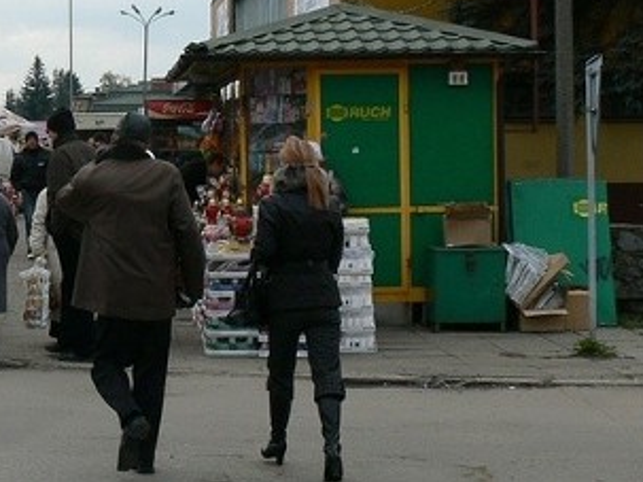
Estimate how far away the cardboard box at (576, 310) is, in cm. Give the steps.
Edge pixels: (577, 288), (578, 331)
True size ≈ 39.1 cm
Size in the image = √((578 - 577)² + (331 - 288)²) = 43 px
Focal length ≈ 1680 px
Distance = focal length · true size / size in the image = 1680 · 39.1 / 43 = 1527.6 cm
